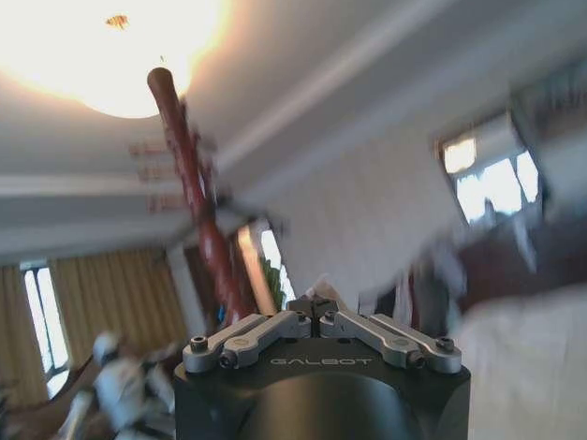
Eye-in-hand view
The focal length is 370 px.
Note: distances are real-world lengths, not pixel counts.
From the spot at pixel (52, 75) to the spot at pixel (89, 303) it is 3.07m.
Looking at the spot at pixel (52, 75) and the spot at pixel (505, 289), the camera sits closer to the spot at pixel (52, 75).
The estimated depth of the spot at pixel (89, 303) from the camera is 4.29m.
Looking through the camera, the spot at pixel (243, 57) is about 2.50m away.
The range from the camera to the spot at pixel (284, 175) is 4.62m.
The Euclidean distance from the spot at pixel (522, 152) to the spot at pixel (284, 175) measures 2.56m.
